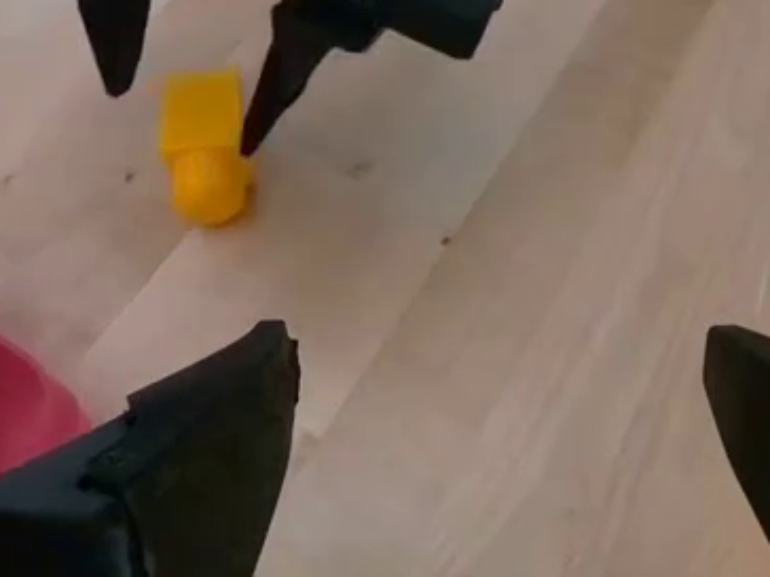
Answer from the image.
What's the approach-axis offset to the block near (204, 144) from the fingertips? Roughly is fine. 7 in.
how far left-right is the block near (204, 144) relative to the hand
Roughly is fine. 4 in to the left.
